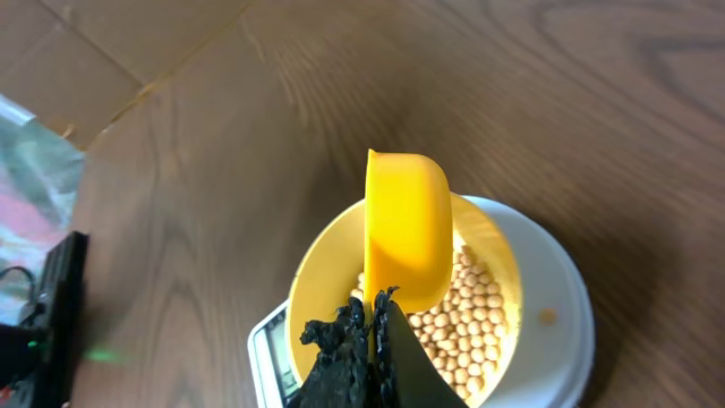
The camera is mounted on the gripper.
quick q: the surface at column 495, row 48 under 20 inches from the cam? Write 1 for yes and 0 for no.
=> 1
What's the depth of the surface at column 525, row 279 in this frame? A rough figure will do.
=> The surface at column 525, row 279 is at a depth of 7 inches.
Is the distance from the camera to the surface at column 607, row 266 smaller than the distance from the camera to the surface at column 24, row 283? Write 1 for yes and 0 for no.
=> 1
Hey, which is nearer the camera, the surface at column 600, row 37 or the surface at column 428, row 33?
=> For the surface at column 600, row 37 versus the surface at column 428, row 33, closer to the camera is the surface at column 600, row 37.
